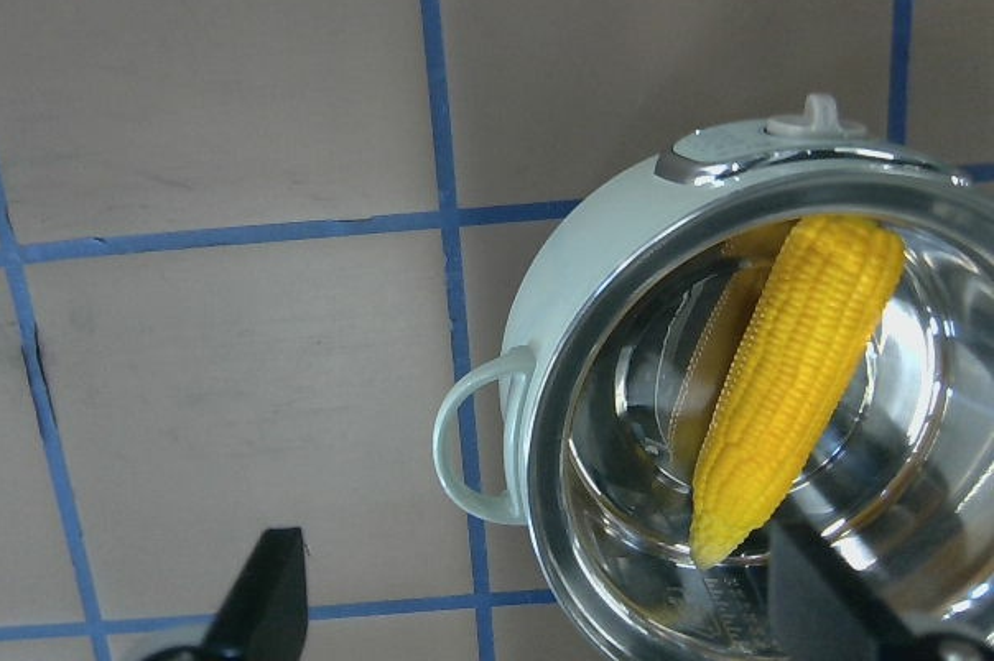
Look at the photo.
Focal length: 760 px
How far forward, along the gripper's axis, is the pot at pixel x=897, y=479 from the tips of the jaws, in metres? I'd say 0.217 m.
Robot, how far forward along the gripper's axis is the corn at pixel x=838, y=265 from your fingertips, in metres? The corn at pixel x=838, y=265: 0.168 m.
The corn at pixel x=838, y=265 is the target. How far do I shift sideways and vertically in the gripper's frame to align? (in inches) Move the gripper 5.6 in to the right and 1.6 in up.
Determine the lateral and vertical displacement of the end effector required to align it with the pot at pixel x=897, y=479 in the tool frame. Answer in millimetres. Aligning the claw with the pot at pixel x=897, y=479 in gripper coordinates takes 203 mm to the right and 72 mm down.
